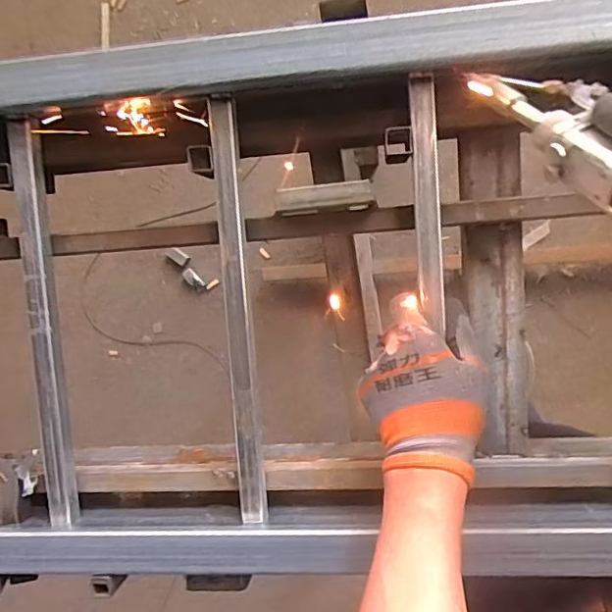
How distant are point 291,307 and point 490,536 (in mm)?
928

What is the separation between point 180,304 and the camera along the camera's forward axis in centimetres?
142.8

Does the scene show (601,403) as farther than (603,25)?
Yes

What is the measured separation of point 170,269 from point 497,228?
1.04m

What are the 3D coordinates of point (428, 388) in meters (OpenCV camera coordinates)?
(0.092, 0.062, 0.424)

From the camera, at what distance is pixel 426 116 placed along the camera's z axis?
44.8 cm

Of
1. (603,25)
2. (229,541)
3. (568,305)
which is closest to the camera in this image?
(603,25)

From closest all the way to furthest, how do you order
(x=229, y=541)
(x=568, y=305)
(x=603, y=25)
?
1. (x=603, y=25)
2. (x=229, y=541)
3. (x=568, y=305)

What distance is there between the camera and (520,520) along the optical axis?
0.47 m

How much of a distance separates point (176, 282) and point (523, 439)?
1.07 m

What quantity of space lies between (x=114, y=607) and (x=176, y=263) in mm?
888

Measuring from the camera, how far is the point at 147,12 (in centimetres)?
139.8

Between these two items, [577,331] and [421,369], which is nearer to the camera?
[421,369]

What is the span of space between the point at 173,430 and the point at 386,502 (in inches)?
44.96

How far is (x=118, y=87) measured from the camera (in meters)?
0.46

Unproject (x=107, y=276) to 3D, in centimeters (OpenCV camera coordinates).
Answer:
(-49.6, -7.5, 140.6)

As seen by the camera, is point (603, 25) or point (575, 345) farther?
point (575, 345)

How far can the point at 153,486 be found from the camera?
53.3cm

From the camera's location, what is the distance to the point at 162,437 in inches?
58.34

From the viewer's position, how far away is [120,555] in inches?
19.59

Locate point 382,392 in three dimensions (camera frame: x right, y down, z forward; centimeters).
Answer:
(6.1, 6.9, 45.0)

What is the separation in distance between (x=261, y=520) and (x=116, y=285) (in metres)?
1.05

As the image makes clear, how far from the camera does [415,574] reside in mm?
360
